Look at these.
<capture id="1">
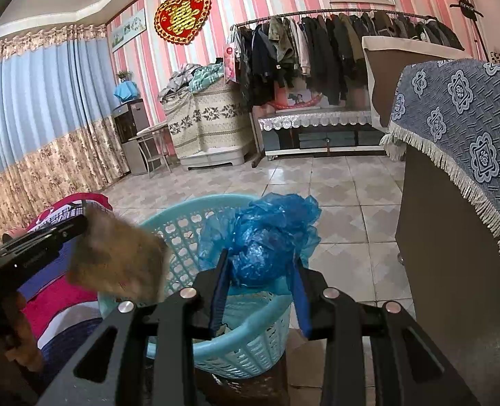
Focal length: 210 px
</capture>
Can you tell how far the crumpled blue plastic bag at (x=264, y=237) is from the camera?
0.11 m
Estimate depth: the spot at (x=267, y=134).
1.86 m
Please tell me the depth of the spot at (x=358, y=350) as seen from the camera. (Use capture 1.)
0.04 m
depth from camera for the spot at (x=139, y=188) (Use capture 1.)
2.12 m
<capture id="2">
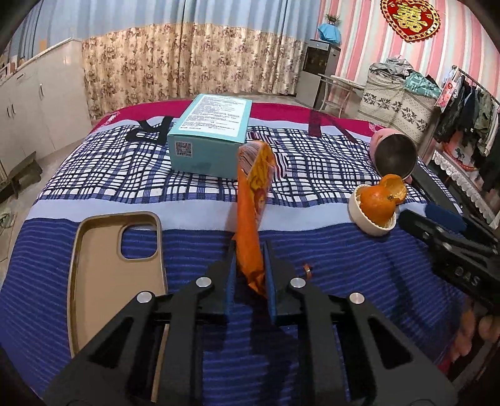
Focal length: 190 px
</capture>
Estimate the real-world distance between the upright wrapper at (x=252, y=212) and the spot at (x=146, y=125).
0.23 m
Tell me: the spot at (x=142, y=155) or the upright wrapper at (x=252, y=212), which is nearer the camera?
The upright wrapper at (x=252, y=212)
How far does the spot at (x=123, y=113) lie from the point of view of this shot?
0.27 m
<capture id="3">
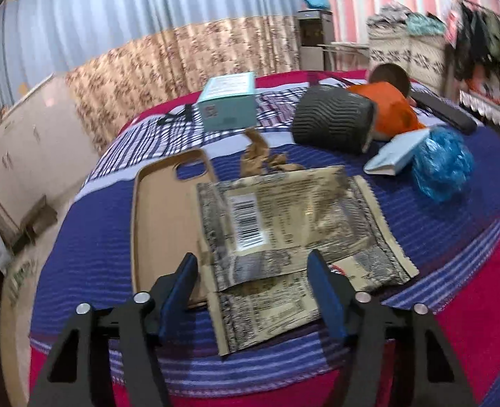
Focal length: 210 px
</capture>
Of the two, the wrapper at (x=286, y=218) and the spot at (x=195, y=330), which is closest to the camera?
The spot at (x=195, y=330)
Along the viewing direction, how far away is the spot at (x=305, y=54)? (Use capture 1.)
1.27 m
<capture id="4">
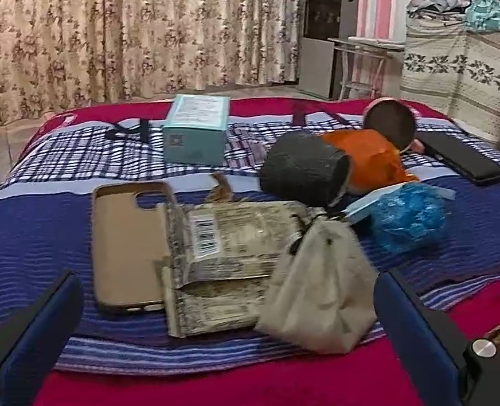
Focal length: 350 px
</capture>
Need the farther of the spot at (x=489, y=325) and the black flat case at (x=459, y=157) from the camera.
The black flat case at (x=459, y=157)
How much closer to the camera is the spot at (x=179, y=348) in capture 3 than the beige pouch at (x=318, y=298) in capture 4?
0.11 m
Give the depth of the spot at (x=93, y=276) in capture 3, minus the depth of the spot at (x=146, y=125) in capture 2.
-0.11 m
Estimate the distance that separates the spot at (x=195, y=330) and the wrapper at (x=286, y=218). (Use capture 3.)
0.08 m
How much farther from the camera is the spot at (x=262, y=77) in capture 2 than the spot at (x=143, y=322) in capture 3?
2.18 m
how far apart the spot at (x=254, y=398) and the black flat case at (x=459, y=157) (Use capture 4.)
0.43 m
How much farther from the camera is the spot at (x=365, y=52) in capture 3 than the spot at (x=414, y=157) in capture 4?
1.23 m
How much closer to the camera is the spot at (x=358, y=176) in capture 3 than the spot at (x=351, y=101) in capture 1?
1.56 m
